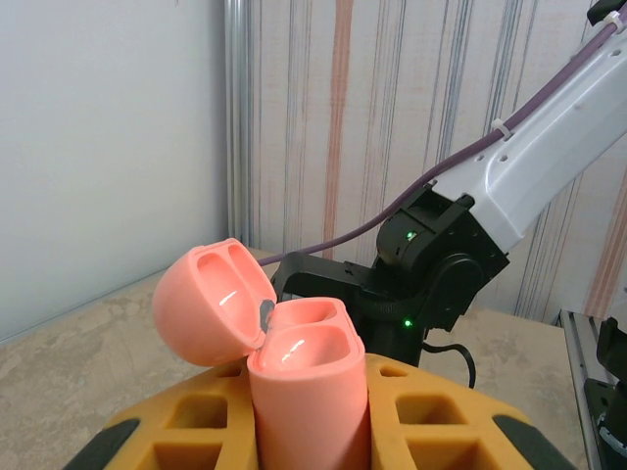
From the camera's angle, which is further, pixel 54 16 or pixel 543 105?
pixel 54 16

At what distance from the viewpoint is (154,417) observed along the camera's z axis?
0.206 feet

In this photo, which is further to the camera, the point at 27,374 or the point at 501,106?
the point at 501,106

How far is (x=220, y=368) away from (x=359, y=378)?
31 millimetres

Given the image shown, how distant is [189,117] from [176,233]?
27.1 cm

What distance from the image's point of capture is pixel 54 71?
23.50 inches

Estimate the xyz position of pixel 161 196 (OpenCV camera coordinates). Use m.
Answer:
(-0.327, -0.080, 0.840)

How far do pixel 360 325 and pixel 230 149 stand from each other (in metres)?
0.741

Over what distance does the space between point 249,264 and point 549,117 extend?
0.251 metres

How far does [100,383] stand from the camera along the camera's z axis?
46.7 cm

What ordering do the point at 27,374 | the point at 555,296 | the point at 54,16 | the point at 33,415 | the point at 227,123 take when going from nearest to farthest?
the point at 33,415 → the point at 27,374 → the point at 54,16 → the point at 555,296 → the point at 227,123

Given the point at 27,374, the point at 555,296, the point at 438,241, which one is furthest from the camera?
the point at 555,296

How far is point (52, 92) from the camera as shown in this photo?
23.65 inches

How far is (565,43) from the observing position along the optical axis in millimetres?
597

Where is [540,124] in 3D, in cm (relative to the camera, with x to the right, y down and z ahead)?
(15.5, -7.2, 25.4)

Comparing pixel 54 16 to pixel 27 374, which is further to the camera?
pixel 54 16

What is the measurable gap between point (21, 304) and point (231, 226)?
0.481 metres

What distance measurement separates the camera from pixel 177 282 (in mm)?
64

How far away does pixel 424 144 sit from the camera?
0.735 metres

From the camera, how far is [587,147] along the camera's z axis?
0.839ft

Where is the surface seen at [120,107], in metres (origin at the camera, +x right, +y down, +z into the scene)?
(-0.353, -0.235, 0.710)

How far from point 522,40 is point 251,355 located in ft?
2.433

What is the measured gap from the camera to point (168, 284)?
6.6cm
